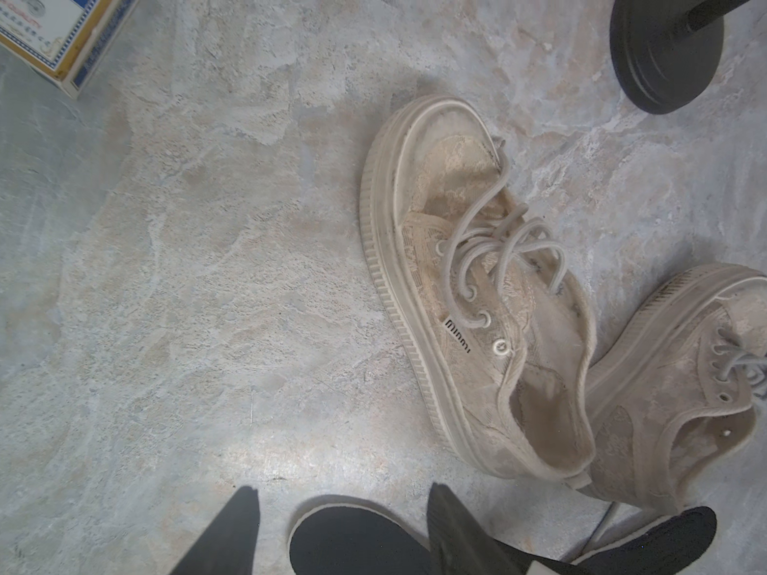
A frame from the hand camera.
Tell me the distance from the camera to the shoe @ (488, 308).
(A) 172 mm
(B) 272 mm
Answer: (A) 172 mm
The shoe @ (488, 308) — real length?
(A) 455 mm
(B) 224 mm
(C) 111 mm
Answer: (B) 224 mm
